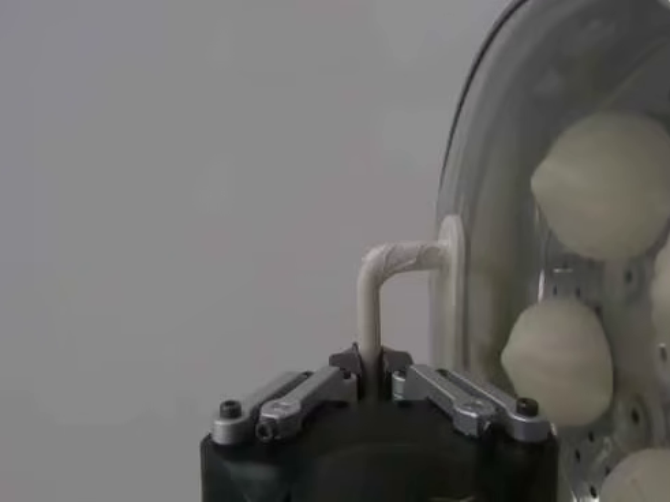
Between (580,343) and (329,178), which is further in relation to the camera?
(329,178)

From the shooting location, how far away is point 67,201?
0.49 metres

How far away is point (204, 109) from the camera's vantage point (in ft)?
1.72

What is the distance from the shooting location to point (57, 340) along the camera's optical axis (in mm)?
469

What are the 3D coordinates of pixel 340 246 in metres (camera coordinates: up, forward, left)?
(0.005, 0.516, -0.006)

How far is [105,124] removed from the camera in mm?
501

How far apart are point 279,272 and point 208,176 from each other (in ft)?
0.45

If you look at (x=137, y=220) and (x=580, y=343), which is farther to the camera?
(x=137, y=220)

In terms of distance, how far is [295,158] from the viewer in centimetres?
52.5

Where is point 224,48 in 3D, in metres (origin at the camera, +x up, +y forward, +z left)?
(0.241, 0.535, 0.132)

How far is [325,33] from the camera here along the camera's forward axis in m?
0.54

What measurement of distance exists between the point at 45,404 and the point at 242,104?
386 millimetres

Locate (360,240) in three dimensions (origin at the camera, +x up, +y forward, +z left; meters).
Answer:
(0.012, 0.516, -0.030)

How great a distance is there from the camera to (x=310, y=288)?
507 mm

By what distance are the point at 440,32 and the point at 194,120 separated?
0.32 meters

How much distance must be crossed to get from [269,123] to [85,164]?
8.17 inches

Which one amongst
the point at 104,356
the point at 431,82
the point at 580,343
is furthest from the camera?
the point at 431,82

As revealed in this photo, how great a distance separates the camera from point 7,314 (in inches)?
18.57

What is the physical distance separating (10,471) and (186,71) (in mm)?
466

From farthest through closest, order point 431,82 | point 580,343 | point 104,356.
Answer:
point 431,82 → point 104,356 → point 580,343

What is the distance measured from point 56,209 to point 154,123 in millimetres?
141

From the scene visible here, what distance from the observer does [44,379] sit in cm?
46.4

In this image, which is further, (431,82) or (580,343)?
(431,82)
